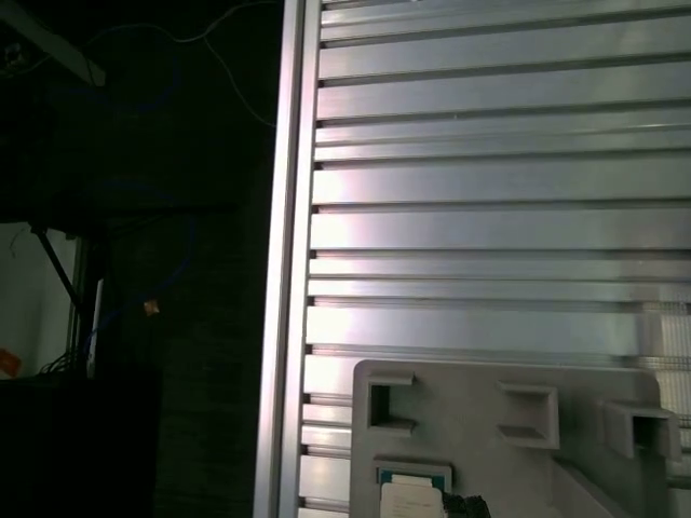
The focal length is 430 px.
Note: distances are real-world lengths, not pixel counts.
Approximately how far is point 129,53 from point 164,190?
1.506 feet

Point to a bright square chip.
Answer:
[416,500]

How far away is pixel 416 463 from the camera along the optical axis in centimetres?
32.5

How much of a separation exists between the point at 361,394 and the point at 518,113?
0.257 meters

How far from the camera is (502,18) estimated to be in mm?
345

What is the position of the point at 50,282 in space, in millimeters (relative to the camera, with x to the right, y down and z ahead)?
(-844, 48, 1206)

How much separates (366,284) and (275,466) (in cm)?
16.1

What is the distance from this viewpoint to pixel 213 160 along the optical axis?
1.303 m

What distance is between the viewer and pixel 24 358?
3.927ft

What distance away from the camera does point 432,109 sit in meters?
0.347

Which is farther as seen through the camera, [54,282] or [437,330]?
[54,282]

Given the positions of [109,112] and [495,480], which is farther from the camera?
[109,112]

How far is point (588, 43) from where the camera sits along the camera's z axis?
0.341 m

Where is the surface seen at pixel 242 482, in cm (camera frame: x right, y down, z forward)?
(-29.7, 62.2, 121.3)

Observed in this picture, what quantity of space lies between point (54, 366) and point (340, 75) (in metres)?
1.251

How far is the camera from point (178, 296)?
1267 mm

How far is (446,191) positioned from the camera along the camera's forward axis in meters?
0.342
